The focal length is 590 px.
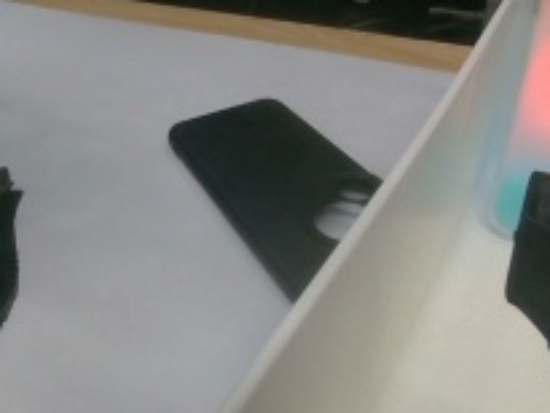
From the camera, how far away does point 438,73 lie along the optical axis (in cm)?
41.5

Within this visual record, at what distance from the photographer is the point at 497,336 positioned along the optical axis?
233mm

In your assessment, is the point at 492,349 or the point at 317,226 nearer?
the point at 492,349

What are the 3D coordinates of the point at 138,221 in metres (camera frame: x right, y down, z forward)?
(-0.069, 0.007, 0.290)

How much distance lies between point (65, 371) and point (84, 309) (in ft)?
0.101

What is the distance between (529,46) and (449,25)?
68.88 inches

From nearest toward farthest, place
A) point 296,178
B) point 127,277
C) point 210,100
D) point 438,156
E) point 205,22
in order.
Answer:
point 438,156
point 127,277
point 296,178
point 210,100
point 205,22

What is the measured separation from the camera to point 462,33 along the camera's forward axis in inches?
73.04

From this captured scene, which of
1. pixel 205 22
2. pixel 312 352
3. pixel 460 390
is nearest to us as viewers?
pixel 312 352

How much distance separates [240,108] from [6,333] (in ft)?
0.634

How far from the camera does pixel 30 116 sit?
381 mm

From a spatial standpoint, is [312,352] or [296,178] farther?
[296,178]

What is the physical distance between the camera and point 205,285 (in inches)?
10.05

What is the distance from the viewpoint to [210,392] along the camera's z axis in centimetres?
21.3

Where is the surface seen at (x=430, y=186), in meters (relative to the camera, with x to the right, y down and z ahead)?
(0.049, -0.007, 0.193)

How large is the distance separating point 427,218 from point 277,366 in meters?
0.104

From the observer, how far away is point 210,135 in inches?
13.22

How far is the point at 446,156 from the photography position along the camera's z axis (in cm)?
20.5

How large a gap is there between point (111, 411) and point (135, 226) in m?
0.103

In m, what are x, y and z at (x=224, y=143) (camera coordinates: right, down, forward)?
(-0.030, -0.036, 0.328)

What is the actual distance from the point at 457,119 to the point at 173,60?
29.0cm

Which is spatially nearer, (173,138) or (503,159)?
(503,159)

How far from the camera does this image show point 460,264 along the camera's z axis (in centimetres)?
26.2
